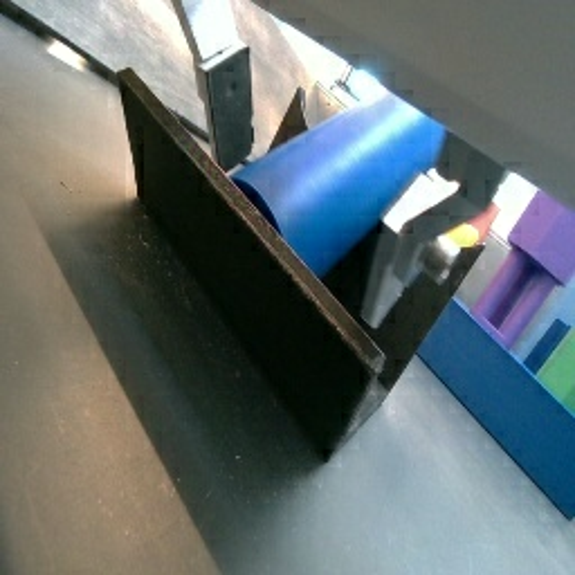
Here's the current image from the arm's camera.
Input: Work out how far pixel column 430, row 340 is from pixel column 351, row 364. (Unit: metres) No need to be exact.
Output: 0.26 m
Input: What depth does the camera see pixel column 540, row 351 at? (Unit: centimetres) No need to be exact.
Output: 37 cm
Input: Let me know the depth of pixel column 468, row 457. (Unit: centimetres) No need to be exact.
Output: 21 cm
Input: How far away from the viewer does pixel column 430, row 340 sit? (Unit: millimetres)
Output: 318 mm
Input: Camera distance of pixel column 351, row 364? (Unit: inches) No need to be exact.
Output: 3 in
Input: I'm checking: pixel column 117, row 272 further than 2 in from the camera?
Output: yes
